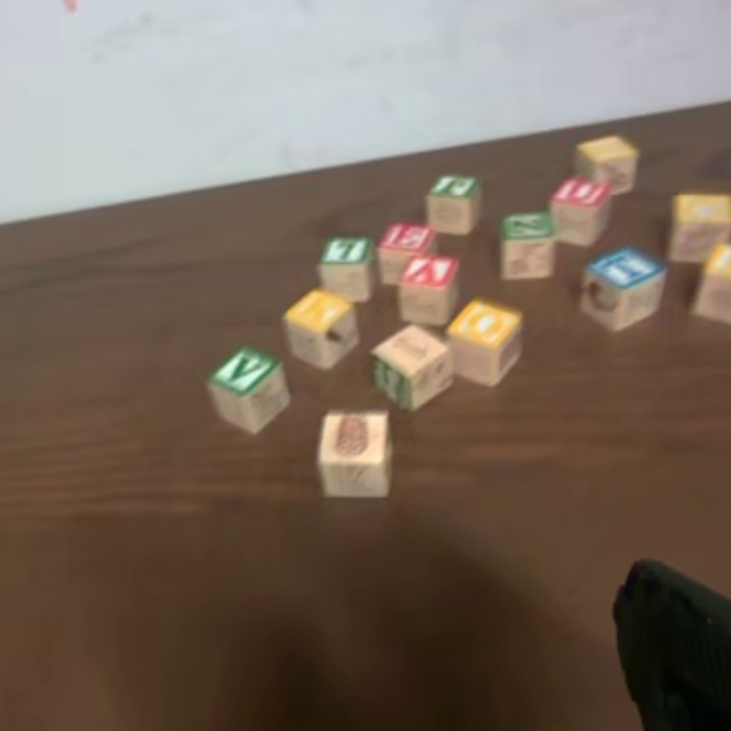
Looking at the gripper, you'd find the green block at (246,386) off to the left in this shot.
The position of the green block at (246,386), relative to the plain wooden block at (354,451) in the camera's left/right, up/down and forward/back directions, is 0.05 meters to the left, 0.03 meters up and 0.04 meters forward.
